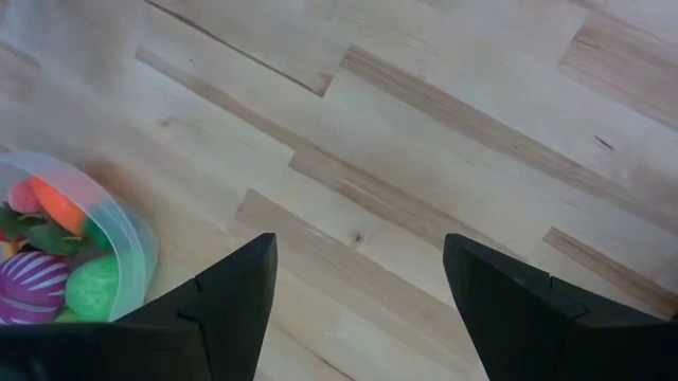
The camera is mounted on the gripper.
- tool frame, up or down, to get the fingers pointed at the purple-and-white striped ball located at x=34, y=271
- Shift down.
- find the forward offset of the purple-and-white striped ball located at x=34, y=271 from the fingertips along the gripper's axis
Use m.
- Something like 0.12 m.
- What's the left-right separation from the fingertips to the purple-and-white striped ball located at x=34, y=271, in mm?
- Just about 241 mm left.
